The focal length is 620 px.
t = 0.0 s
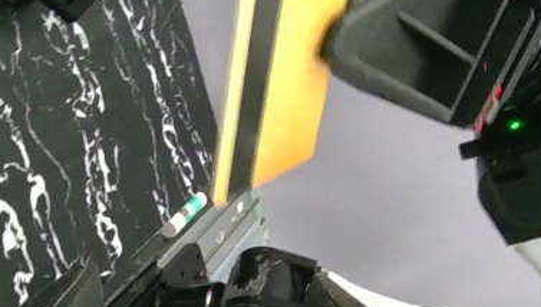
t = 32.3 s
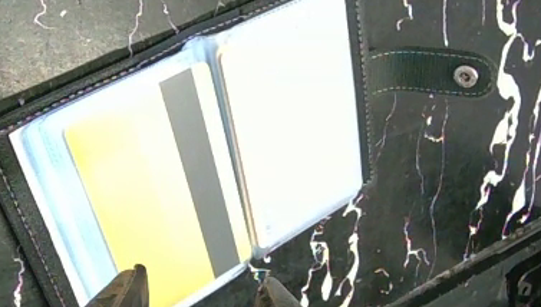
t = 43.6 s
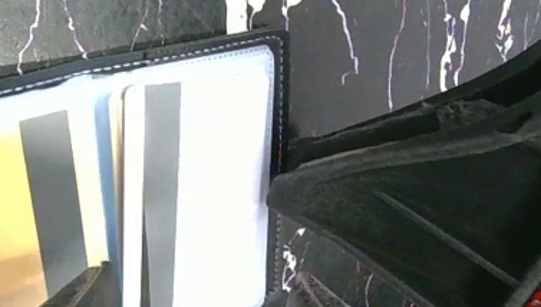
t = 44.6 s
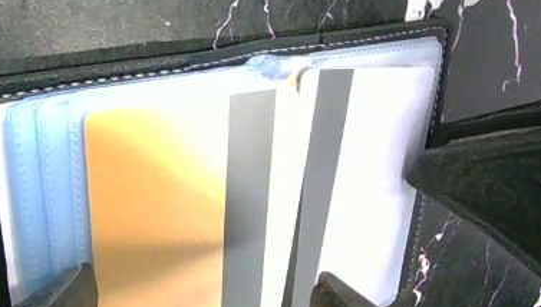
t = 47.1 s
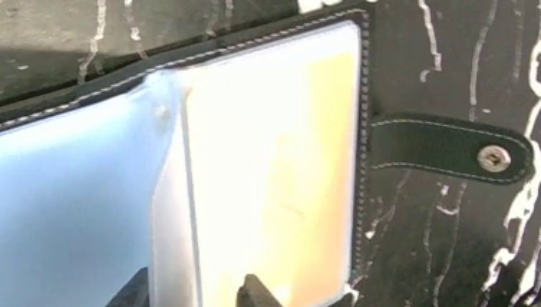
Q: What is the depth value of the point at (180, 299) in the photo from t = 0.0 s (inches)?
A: about 21.0 inches
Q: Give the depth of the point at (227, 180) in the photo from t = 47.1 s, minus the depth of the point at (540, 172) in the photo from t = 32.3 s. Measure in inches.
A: -9.4 inches
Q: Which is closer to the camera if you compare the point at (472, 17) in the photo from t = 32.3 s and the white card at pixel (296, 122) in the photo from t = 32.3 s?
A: the white card at pixel (296, 122) in the photo from t = 32.3 s
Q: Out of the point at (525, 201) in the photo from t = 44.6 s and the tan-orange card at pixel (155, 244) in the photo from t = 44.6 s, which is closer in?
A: the tan-orange card at pixel (155, 244) in the photo from t = 44.6 s
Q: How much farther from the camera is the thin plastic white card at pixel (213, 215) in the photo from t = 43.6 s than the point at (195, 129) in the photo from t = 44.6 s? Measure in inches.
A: 1.9 inches
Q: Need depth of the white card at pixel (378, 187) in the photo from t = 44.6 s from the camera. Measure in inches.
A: about 7.9 inches
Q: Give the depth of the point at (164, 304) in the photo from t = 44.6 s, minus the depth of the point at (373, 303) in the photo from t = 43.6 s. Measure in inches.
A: -5.9 inches
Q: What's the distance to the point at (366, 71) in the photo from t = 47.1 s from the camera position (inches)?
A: about 8.1 inches
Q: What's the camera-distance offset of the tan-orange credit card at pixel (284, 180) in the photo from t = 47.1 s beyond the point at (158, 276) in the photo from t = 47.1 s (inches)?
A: about 1.3 inches
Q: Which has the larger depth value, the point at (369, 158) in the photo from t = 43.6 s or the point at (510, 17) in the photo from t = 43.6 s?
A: the point at (510, 17) in the photo from t = 43.6 s
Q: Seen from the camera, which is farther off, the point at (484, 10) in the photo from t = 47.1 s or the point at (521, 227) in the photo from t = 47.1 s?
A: the point at (521, 227) in the photo from t = 47.1 s
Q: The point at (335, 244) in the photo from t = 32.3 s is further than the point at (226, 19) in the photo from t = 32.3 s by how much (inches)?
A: about 3.2 inches
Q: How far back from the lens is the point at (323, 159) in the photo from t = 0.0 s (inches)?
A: about 30.7 inches
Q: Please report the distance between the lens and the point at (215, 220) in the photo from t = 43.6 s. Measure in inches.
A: about 7.7 inches
